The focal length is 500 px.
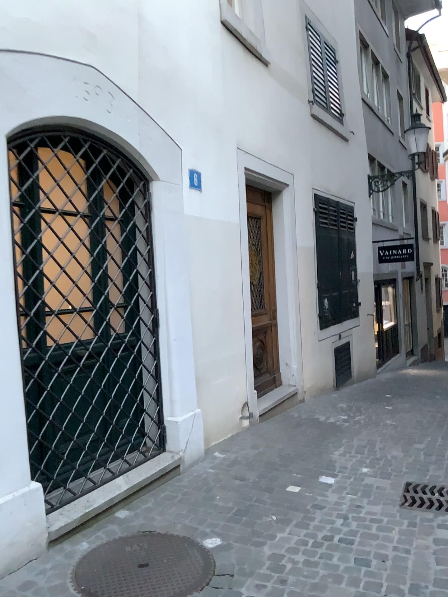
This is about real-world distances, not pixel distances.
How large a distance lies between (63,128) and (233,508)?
105 inches

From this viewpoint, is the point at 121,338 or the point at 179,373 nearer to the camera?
the point at 121,338

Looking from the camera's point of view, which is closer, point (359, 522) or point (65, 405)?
point (359, 522)

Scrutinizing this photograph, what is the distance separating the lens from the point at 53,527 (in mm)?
2770

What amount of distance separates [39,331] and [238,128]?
297cm

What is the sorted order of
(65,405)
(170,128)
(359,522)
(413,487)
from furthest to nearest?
1. (170,128)
2. (413,487)
3. (65,405)
4. (359,522)

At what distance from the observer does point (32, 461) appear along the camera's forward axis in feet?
9.58

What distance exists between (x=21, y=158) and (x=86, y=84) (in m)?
0.66

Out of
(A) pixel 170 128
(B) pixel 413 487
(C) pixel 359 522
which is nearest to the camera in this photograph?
(C) pixel 359 522

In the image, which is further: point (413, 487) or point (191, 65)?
point (191, 65)

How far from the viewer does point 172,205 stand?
402 centimetres

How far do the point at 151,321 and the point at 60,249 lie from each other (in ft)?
3.01

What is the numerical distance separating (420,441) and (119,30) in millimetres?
4163

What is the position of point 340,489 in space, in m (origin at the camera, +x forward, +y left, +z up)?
(3.51, -0.83, -1.39)

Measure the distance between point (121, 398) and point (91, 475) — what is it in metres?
0.55

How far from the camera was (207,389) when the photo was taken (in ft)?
15.1

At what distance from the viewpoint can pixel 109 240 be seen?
3.52 meters

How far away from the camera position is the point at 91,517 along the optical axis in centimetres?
300

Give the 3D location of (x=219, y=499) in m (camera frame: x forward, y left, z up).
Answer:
(3.37, 0.02, -1.40)

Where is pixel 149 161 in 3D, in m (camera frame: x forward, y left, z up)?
(3.73, 0.55, 0.98)

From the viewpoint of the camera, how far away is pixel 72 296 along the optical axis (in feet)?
10.7

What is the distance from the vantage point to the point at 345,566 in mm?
2500

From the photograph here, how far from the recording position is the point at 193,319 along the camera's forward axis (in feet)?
14.3
